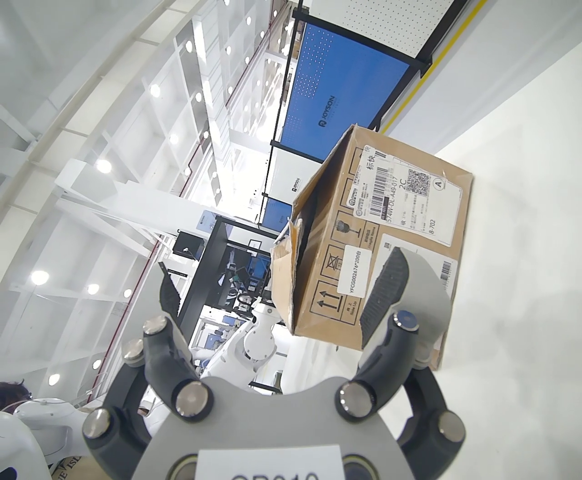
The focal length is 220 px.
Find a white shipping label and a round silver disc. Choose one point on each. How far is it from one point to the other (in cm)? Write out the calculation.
White shipping label: pixel (354, 270), depth ≈ 22.4 cm
Round silver disc: pixel (193, 397), depth ≈ 5.6 cm
Offset in the image plane ≈ 9.6 cm
Depth offset = 22.4 − 5.6 = 16.8 cm
Distance = √(offset in the image plane² + depth offset²) = √(9.6² + 16.8²) = 19.3 cm
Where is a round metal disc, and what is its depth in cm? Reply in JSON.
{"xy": [356, 402], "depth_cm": 5.6}
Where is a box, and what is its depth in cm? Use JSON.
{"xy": [378, 194], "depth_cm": 24.1}
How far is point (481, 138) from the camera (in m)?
0.25
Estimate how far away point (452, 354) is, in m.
0.22
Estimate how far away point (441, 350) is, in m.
0.23
